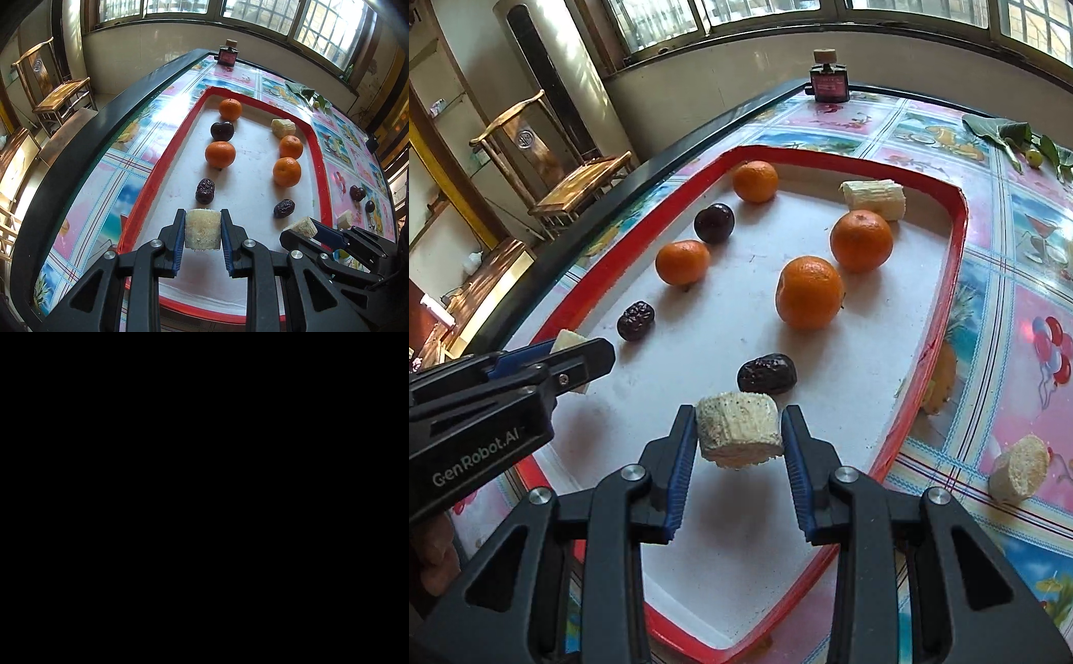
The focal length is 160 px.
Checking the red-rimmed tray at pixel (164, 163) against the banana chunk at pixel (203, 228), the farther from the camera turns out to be the red-rimmed tray.
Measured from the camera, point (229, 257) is 7.3 centimetres away.
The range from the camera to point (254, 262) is 6.3 centimetres.
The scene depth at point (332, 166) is 22.9 centimetres.
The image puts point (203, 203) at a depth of 15.2 centimetres.
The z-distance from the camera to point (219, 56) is 39.0 centimetres.
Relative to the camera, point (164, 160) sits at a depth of 15.2 centimetres.
